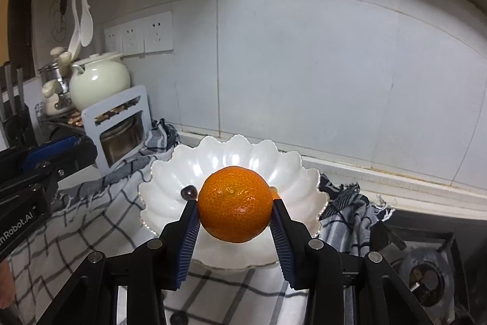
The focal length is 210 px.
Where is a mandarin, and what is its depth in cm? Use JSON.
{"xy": [234, 198], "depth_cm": 10.3}
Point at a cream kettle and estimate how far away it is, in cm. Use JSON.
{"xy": [99, 76], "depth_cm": 35.7}
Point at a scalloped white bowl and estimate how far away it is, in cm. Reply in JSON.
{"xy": [296, 183], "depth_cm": 35.6}
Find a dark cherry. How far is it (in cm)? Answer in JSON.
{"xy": [189, 192], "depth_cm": 34.5}
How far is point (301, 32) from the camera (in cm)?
30.4
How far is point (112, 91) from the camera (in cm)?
38.9
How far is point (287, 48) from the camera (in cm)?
32.8
